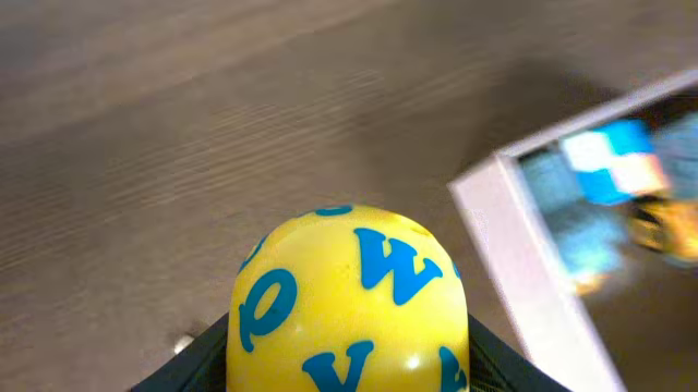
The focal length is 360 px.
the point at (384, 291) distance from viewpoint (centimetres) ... 7.0
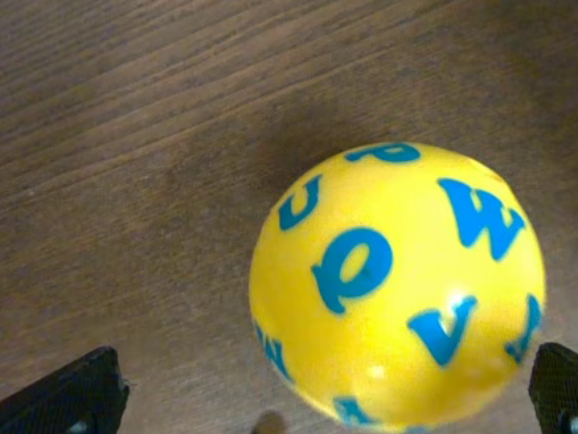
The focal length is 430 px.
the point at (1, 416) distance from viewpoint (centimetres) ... 6.9
